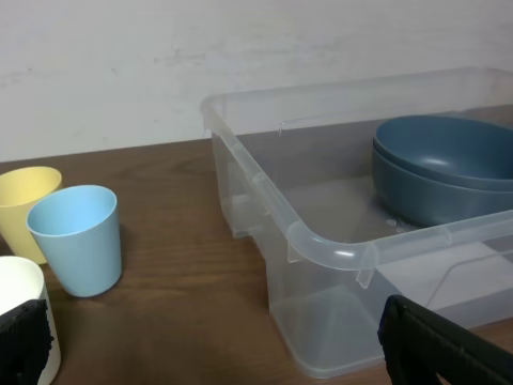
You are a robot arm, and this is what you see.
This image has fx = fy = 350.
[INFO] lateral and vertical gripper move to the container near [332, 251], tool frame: right 61 mm and down 26 mm
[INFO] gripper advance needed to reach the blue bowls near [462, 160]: 316 mm
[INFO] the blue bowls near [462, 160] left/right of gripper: right
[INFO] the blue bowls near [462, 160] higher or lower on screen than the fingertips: higher
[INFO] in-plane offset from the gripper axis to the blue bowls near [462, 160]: right 304 mm and down 74 mm
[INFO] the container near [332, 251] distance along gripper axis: 66 mm
